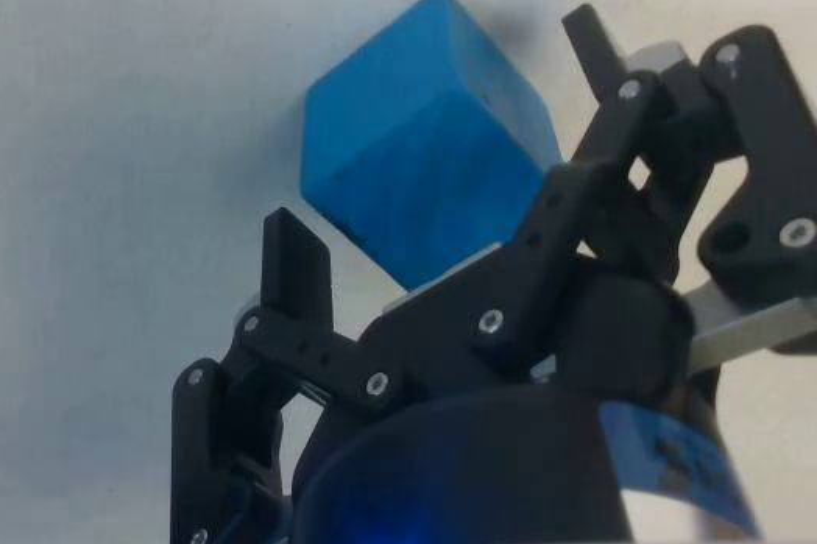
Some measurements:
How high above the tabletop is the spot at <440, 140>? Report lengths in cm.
5.0 centimeters
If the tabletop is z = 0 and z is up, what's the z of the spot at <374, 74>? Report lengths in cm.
2.1 centimeters
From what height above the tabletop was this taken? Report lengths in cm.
23.5 centimeters
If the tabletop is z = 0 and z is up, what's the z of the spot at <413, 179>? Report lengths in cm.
5.0 centimeters
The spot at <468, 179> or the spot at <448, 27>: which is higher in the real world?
The spot at <468, 179>
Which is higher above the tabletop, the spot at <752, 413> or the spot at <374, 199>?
The spot at <374, 199>
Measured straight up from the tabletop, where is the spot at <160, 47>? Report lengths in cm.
0.0 centimeters
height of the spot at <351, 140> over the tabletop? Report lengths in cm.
4.2 centimeters
